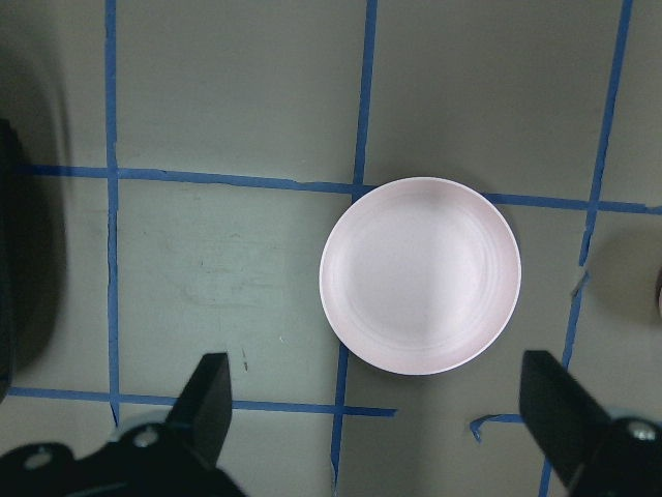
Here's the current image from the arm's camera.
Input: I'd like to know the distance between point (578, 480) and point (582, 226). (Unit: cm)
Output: It's about 46.5 cm.
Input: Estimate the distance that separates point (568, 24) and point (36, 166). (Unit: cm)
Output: It's about 52.4 cm.
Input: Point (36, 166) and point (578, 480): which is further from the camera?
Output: The more distant is point (36, 166).
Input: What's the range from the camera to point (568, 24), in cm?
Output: 45.6 cm, roughly.
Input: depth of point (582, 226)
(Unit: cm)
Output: It's about 49.2 cm away.
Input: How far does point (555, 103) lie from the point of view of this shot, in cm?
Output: About 46.9 cm.
